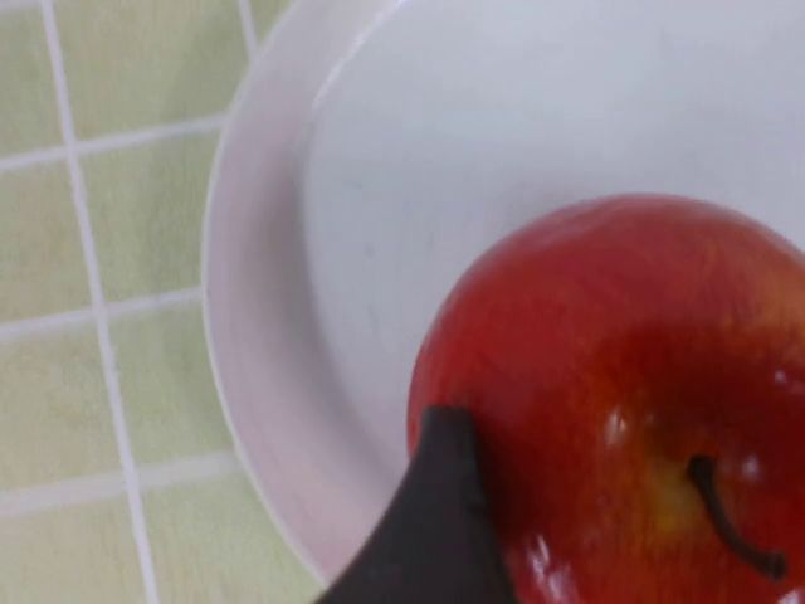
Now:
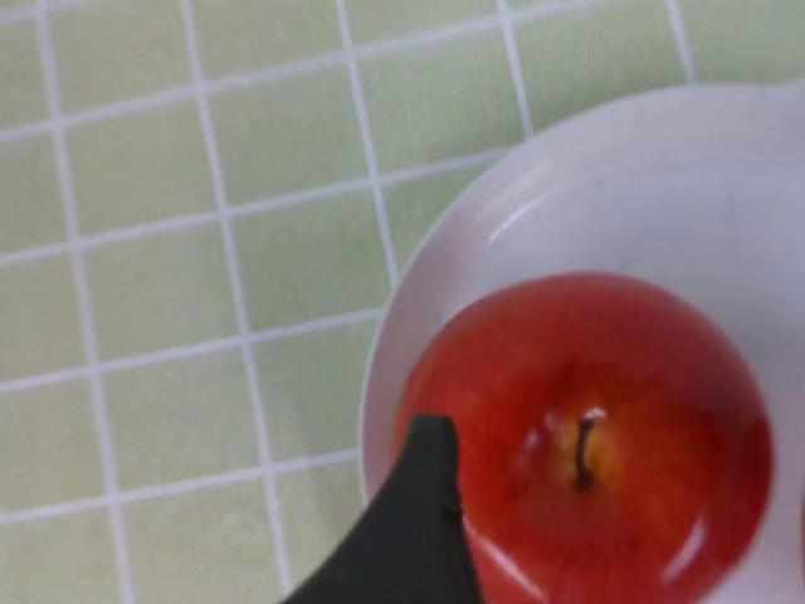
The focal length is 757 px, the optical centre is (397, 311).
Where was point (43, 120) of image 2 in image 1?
out of view
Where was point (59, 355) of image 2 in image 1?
out of view
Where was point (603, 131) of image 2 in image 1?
out of view
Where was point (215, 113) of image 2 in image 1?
out of view
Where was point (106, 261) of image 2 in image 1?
out of view
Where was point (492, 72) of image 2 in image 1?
out of view
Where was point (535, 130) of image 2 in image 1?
out of view
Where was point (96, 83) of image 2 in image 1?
out of view
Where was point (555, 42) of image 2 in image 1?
out of view
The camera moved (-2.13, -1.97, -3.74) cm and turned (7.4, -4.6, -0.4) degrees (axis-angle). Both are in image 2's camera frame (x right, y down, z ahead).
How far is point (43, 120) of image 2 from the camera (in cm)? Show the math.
Same point in image 1: out of view, so can't triangulate
Depth by eye ≈ 30.6 cm
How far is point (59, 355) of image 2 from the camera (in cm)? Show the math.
Same point in image 1: out of view, so can't triangulate
Depth by eye ≈ 29.1 cm
